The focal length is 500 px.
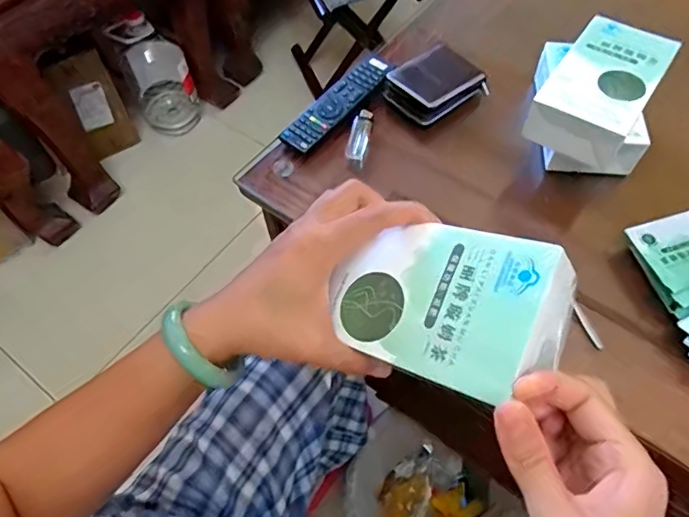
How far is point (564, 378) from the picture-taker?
9.91 inches

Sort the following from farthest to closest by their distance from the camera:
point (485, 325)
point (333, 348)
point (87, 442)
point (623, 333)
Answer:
point (623, 333), point (87, 442), point (333, 348), point (485, 325)

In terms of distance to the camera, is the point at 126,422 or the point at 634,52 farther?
the point at 634,52

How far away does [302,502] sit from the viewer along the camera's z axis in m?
0.560

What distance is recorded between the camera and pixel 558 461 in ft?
0.908

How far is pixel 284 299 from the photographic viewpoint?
0.990 feet

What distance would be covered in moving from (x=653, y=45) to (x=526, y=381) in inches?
18.17

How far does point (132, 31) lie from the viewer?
1.245 meters

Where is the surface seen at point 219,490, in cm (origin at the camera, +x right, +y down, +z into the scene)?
(-12.4, 23.0, 49.5)

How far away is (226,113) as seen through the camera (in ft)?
4.955

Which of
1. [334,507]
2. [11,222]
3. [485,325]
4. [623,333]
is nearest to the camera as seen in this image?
[485,325]

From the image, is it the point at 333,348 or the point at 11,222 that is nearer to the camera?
the point at 333,348

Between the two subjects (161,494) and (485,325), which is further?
(161,494)

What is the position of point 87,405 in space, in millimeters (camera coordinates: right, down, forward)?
(-176, 100, 343)

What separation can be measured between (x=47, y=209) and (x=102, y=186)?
15.0cm

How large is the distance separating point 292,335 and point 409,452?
66.0cm

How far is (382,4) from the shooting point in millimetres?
1295

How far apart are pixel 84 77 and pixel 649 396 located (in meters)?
1.318

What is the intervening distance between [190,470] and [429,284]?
35.5cm

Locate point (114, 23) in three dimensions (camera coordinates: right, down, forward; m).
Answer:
(-0.559, -0.570, 1.216)

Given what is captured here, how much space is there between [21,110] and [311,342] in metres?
1.154

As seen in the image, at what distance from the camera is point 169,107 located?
4.730 feet

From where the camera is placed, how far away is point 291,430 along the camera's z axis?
0.539m
